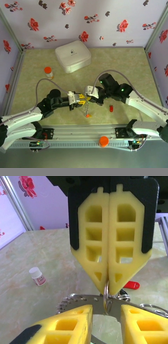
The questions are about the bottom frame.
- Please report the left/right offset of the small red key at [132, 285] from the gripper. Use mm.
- 64 millimetres right
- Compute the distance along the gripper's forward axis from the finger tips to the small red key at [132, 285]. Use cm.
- 19.7 centimetres
